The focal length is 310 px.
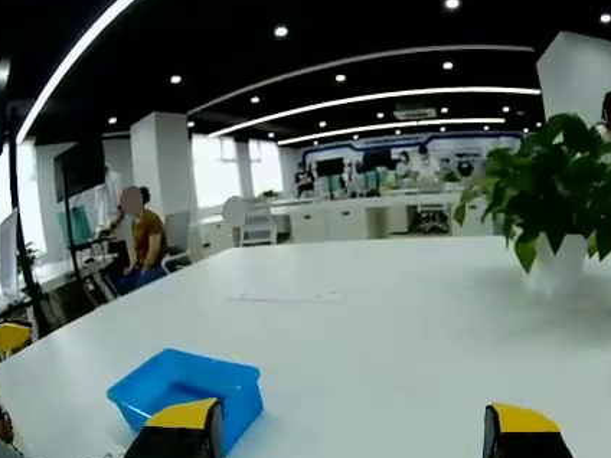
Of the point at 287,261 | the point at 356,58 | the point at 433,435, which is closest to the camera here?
the point at 433,435

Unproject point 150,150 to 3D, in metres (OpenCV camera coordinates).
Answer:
(-2.110, -1.085, 3.657)

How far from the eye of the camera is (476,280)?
1.858 feet

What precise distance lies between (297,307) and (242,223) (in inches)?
107.70

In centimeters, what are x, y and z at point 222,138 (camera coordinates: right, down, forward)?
(-151.5, -162.3, 519.6)

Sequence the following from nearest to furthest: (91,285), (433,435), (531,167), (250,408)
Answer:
1. (433,435)
2. (250,408)
3. (531,167)
4. (91,285)

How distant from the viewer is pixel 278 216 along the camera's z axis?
320.7cm

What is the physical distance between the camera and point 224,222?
338.0 cm

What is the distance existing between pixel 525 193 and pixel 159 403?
0.610m

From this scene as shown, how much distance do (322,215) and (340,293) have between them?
7.349 ft

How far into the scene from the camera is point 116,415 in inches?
11.42

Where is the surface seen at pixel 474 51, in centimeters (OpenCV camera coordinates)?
(205.7, -240.6, 302.2)

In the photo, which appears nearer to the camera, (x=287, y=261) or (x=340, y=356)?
(x=340, y=356)

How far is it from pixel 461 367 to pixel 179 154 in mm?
4397

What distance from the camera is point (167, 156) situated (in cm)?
380.9

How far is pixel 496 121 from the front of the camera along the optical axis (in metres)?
4.024

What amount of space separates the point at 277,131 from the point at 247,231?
2681 mm

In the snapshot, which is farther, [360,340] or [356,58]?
[356,58]

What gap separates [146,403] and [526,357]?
1.623 ft

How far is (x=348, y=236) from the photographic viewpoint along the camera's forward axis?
108.93 inches

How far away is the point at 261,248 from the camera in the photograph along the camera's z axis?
47.00 inches

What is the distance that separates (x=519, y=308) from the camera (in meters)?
0.409

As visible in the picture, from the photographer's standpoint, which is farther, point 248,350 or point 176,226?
point 176,226
